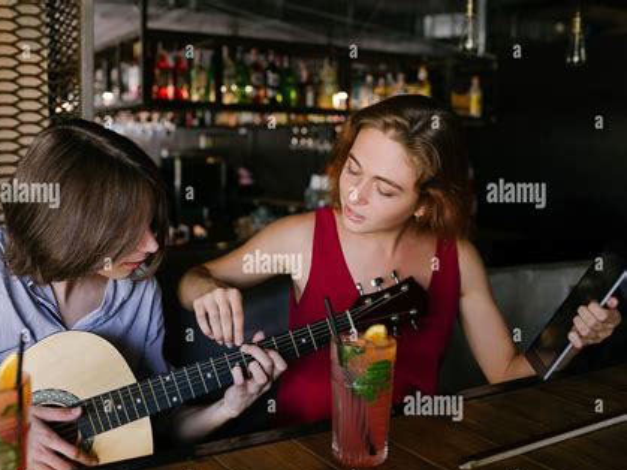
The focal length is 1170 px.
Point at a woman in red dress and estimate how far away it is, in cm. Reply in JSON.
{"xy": [380, 240], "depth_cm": 231.9}
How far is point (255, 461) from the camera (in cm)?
162.7
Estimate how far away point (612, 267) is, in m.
1.82
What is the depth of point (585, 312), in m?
1.88
